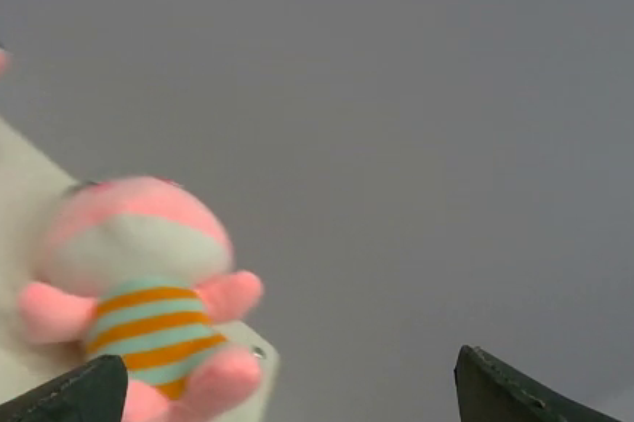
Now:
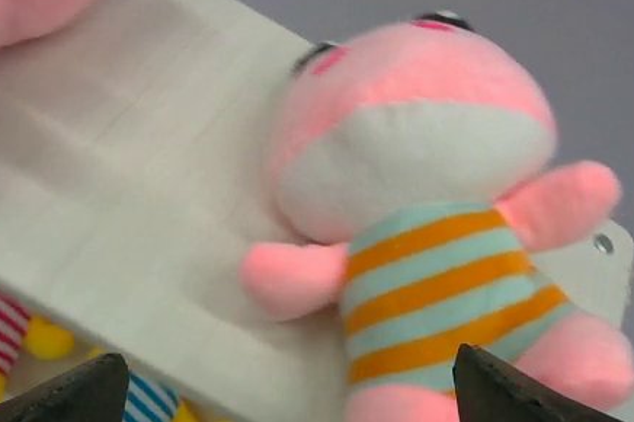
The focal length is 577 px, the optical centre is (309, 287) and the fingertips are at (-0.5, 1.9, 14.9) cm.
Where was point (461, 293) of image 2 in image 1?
[169, 327]
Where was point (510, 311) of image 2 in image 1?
[197, 341]
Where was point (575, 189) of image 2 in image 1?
[238, 284]
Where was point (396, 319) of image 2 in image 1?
[127, 339]
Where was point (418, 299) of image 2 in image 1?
[142, 328]
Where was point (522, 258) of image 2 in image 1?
[206, 318]
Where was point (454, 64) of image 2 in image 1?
[179, 201]
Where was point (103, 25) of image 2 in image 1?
out of view
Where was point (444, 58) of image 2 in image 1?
[174, 197]
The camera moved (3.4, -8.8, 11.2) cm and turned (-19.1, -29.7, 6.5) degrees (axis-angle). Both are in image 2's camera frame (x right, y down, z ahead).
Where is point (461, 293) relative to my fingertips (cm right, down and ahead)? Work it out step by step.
In image 1: (169, 327)
Lens distortion: small
Without the rotation = (169, 327) rotated by (19.1, 29.7, -6.5) degrees = (472, 125)
Shift in y = 125 - 293 = -168 px
Pixels from centre = 125 - 287 = -162 px
Depth = (focal length * move down - pixels from centre * move ahead) / shift = (577 * (-8.8) - (-162) * 11.2) / (-168) = (-5077.6 - (-1814.4)) / (-168) = -3263.2 / (-168) = 19.4 cm
Right of the camera = (x - centre x) * depth / focal length = (461 - 309) * 19.4 / 577 = 5.1 cm
Down from the camera = (y - centre y) * depth / focal length = (293 - 287) * 19.4 / 577 = 0.2 cm
Offset = (right, down, depth) - fingertips = (5.1, 0.2, 19.4) - (-0.5, 1.9, 14.9) = (5.6, -1.7, 4.5) cm
Between the fingers? no
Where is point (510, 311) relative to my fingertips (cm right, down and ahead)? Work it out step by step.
In image 1: (197, 341)
Lens distortion: small
Without the rotation = (197, 341) rotated by (19.1, 29.7, -6.5) degrees = (503, 135)
Shift in y = 135 - 311 = -176 px
Pixels from centre = 135 - 287 = -152 px
Depth = (focal length * move down - pixels from centre * move ahead) / shift = (577 * (-8.8) - (-152) * 11.2) / (-176) = (-5077.6 - (-1702.4)) / (-176) = -3375.2 / (-176) = 19.2 cm
Right of the camera = (x - centre x) * depth / focal length = (510 - 309) * 19.2 / 577 = 6.7 cm
Down from the camera = (y - centre y) * depth / focal length = (311 - 287) * 19.2 / 577 = 0.8 cm
Offset = (right, down, depth) - fingertips = (6.7, 0.8, 19.2) - (-0.5, 1.9, 14.9) = (7.2, -1.1, 4.3) cm
Between the fingers? no
